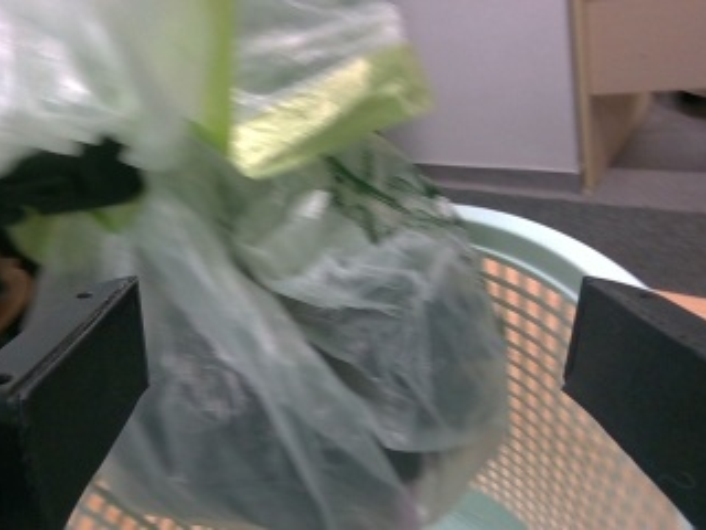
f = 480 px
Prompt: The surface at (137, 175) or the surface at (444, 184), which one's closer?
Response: the surface at (137, 175)

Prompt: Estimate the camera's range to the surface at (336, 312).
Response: 16.8 centimetres

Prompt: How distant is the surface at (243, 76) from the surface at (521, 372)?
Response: 19.2 centimetres

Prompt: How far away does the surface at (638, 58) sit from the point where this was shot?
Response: 129.3 centimetres

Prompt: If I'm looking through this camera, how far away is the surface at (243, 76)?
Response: 15.9 centimetres

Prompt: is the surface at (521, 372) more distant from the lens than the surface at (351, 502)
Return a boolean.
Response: true

